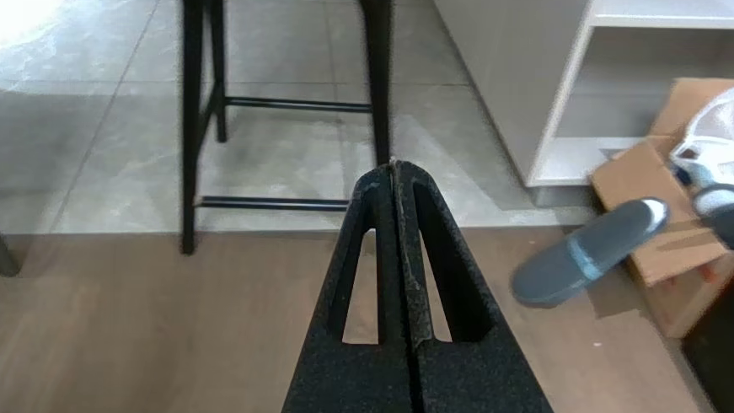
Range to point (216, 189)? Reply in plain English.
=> About 120.6 cm.
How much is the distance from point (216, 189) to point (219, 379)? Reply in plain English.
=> It comes to 47.1 cm.
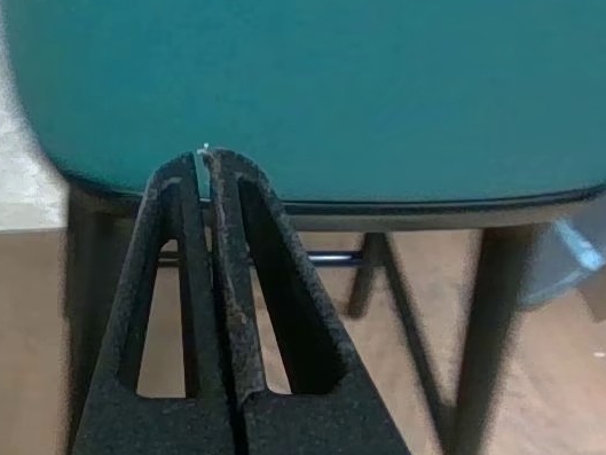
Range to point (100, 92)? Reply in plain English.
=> About 32.3 cm.
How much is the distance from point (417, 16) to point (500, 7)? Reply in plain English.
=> It comes to 3.2 cm.
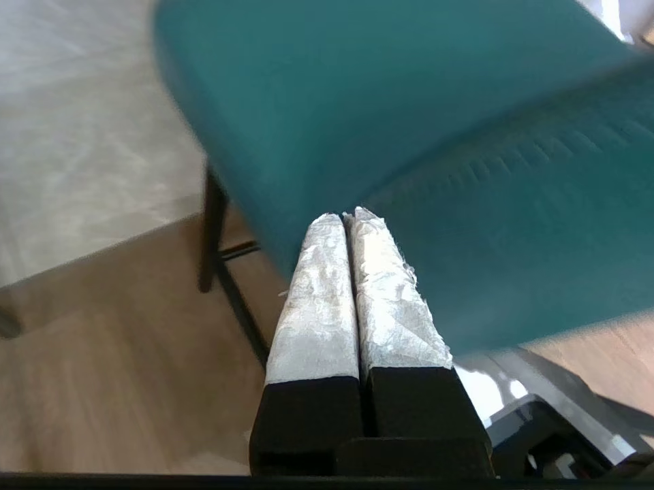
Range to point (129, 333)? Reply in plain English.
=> About 82.3 cm.
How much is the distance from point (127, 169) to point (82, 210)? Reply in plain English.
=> It comes to 14.3 cm.
